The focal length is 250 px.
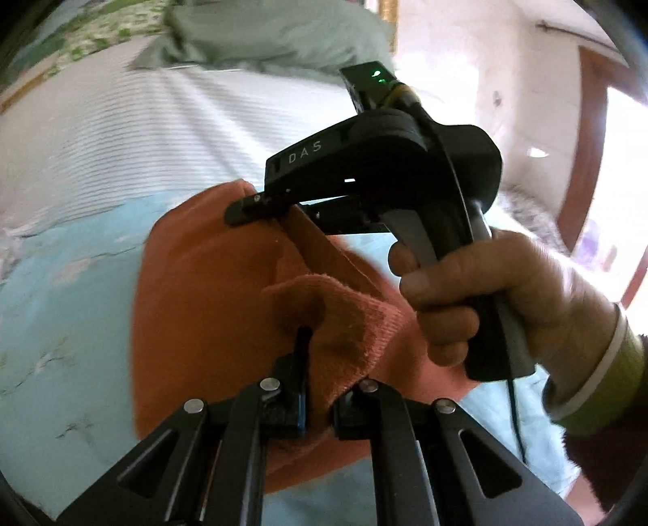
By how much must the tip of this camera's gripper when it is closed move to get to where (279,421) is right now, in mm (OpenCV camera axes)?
(-12, 11, -64)

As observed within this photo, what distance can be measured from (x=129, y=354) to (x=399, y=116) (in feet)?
0.976

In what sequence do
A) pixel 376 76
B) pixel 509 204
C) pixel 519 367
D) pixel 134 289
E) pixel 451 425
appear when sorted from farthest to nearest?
pixel 509 204
pixel 134 289
pixel 376 76
pixel 519 367
pixel 451 425

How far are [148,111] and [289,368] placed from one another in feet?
1.639

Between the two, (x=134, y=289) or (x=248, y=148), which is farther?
(x=248, y=148)

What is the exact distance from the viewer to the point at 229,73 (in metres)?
0.353

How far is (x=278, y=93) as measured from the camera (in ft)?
1.380

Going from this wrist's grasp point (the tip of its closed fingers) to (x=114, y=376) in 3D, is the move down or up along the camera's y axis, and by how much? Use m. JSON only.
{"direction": "down", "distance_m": 0.068}

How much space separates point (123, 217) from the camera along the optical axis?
0.355m

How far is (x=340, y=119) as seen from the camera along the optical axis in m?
0.507

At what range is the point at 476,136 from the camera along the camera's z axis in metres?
0.093

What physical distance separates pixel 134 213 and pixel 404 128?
0.473 meters

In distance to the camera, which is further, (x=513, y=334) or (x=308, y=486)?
(x=308, y=486)

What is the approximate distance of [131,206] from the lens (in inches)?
14.76

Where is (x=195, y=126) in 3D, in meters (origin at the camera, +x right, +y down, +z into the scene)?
(-0.234, -0.275, 0.373)

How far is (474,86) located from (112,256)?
1.405m

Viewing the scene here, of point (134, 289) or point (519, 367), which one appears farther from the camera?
point (134, 289)

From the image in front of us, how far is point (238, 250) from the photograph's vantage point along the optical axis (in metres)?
0.166

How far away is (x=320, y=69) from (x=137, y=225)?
500 millimetres

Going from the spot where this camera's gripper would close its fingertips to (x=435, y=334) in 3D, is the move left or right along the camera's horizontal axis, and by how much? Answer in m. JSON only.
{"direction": "right", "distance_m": 0.059}

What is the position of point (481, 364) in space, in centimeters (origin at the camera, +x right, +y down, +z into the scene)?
(8.5, 4.8, 10.5)

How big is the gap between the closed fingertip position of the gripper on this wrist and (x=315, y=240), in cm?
6.1

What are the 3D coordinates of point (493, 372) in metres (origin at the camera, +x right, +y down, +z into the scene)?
(0.091, 0.052, 0.100)

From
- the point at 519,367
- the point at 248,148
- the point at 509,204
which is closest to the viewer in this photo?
the point at 519,367

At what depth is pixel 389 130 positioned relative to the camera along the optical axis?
93mm

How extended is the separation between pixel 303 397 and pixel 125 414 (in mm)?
199

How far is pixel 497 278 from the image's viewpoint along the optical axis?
3.66 inches
